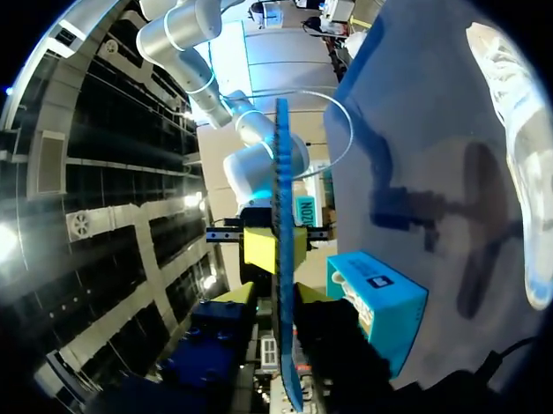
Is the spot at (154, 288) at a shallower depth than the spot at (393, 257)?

no

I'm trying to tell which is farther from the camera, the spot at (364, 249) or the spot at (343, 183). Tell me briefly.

Looks like the spot at (343, 183).

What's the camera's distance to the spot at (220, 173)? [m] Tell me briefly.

That's 2.15 m.

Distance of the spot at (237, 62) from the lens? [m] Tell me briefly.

Estimated at 1.38 m.

